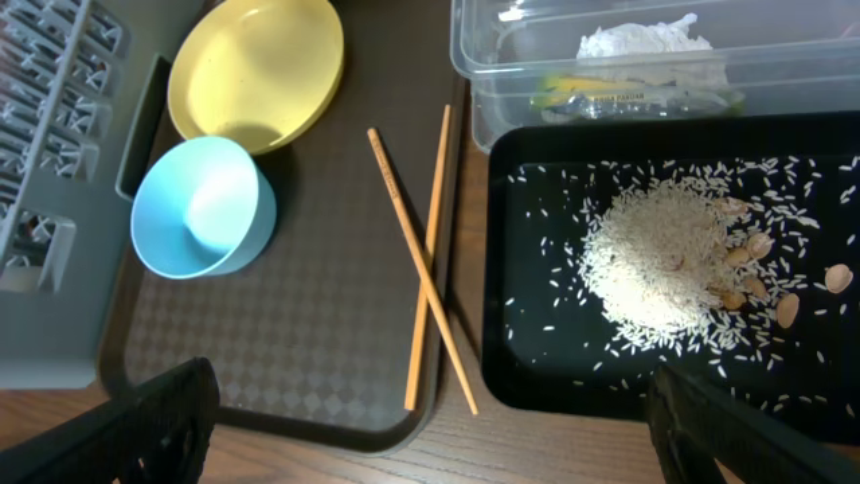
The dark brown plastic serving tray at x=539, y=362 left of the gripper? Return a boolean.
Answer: False
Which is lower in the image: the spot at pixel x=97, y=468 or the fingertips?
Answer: The spot at pixel x=97, y=468 is lower in the image.
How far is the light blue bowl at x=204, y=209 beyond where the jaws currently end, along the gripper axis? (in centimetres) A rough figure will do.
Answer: Around 30 centimetres to go.
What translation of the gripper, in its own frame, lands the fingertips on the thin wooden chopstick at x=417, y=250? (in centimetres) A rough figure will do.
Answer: In the gripper frame, the offset from the fingertips to the thin wooden chopstick at x=417, y=250 is 1 centimetre left, 7 centimetres down and 23 centimetres forward.
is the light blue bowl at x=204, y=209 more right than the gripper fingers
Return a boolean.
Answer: False
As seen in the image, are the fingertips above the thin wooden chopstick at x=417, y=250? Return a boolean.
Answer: False.
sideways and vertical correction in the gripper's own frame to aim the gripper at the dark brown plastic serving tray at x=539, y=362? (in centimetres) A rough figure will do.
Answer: Move the gripper 8 centimetres right and 13 centimetres down.
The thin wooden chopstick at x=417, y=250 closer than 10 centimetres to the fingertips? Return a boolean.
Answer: False
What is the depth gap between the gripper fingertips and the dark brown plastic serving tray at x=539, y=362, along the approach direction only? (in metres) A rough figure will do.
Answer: Roughly 0.17 metres.
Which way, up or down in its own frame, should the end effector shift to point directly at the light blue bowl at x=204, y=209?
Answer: In the gripper's frame, pointing straight at the light blue bowl at x=204, y=209 requires the gripper to move down.
